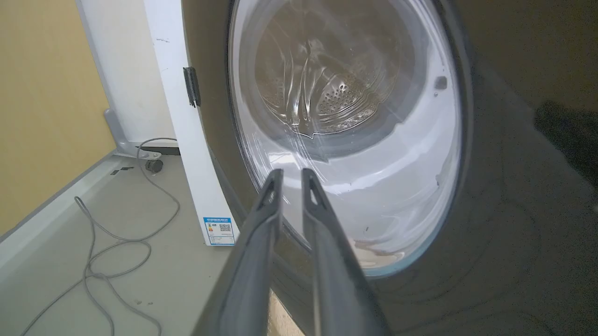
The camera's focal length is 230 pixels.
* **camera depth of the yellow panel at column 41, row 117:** 668 mm
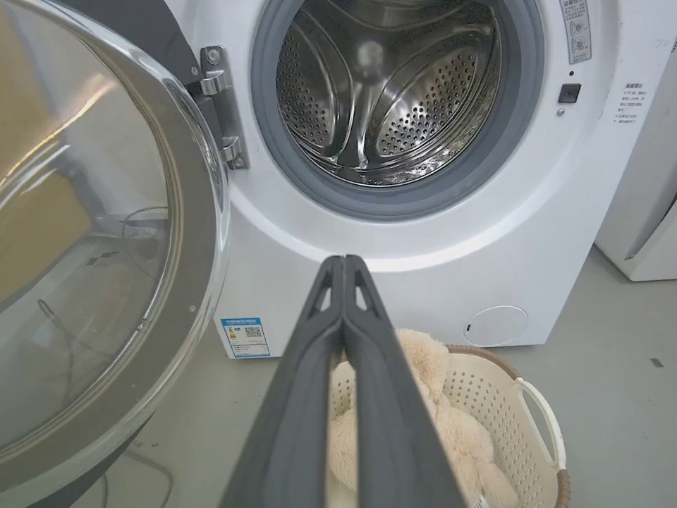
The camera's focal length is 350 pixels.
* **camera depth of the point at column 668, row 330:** 668 mm
